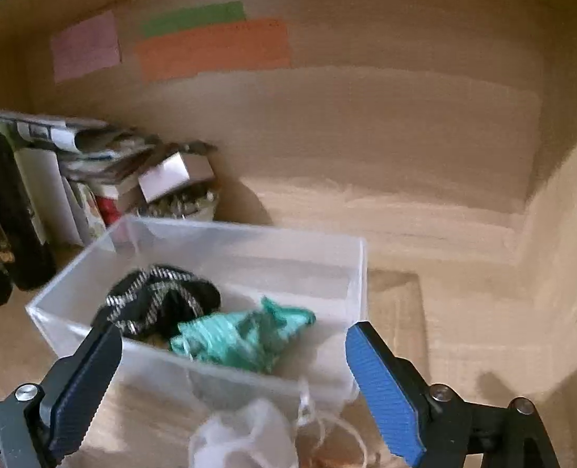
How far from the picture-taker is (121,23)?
0.331m

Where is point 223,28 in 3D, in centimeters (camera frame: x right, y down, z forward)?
(-6.6, -24.6, 32.5)

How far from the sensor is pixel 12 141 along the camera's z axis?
0.309 meters

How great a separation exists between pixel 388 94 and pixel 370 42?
63 millimetres

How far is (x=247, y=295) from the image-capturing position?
12.94 inches

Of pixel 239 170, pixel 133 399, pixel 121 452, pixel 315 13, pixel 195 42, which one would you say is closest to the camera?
pixel 121 452

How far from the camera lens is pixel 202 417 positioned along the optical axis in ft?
0.691

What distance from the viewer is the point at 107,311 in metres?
0.246

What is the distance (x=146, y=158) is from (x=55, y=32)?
29.0 cm

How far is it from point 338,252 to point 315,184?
145 millimetres

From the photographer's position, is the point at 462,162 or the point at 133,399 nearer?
the point at 133,399

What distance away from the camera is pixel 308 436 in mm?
200

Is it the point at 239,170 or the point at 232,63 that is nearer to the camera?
the point at 232,63

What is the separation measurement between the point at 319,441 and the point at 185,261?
0.232 meters

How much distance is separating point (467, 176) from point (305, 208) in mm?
220

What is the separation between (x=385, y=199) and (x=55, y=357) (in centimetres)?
42.0

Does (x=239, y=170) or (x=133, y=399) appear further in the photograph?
(x=239, y=170)

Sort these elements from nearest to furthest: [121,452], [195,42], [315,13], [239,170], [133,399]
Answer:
[121,452] → [133,399] → [315,13] → [195,42] → [239,170]

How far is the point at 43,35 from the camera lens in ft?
1.118

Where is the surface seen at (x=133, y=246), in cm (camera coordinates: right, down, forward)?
(-17.3, 1.4, 33.2)

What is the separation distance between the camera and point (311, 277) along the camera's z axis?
0.316 metres

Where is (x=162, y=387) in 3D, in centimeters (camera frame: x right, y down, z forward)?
(-9.1, 11.6, 20.9)

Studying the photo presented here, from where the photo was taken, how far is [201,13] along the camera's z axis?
31.7 centimetres
